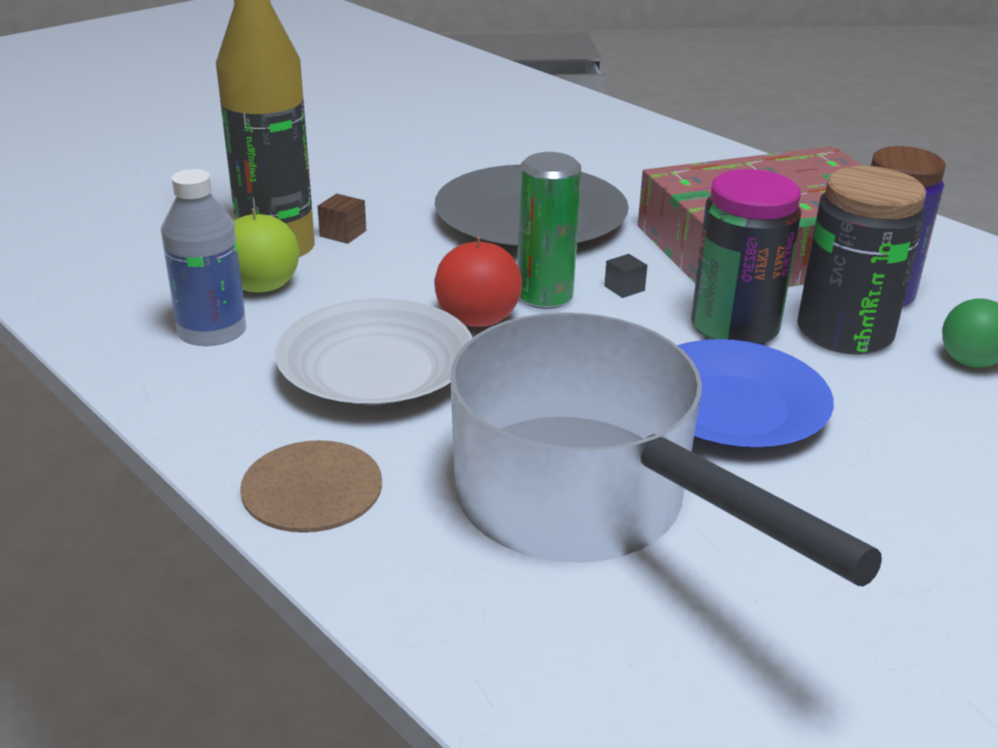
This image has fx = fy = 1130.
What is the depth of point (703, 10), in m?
4.51
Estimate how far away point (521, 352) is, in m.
0.85
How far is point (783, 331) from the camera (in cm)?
100.9
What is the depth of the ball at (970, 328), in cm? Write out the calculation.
Real size ≈ 5.5 cm
Opposite edges: (970, 299), (970, 366)
Size in pixels = 366 - 299 = 67 px
Distance from the camera = focal length × real size / size in pixels = 1130 × 5.5 / 67 = 92.8 cm
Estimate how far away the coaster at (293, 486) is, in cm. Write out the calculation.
Real size ≈ 10.0 cm
Opposite edges: (240, 486), (382, 486)
Size in pixels = 382 - 240 = 142 px
Distance from the camera = focal length × real size / size in pixels = 1130 × 10.0 / 142 = 79.6 cm
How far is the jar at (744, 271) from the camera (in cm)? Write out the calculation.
Real size ≈ 14.5 cm
Opposite edges: (736, 340), (758, 169)
Size in pixels = √((758 - 736)² + (340 - 169)²) = 172 px
Distance from the camera = focal length × real size / size in pixels = 1130 × 14.5 / 172 = 95.3 cm
